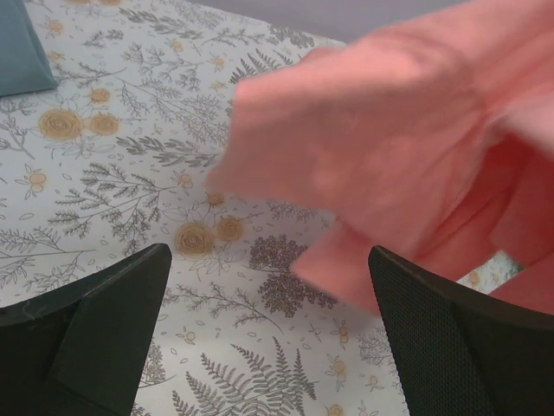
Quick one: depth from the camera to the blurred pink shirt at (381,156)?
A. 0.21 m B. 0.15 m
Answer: A
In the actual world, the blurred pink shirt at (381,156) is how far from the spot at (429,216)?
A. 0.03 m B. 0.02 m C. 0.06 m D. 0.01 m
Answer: C
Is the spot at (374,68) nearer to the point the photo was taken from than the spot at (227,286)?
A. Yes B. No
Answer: A
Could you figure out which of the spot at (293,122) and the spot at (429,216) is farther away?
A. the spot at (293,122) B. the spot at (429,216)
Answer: B
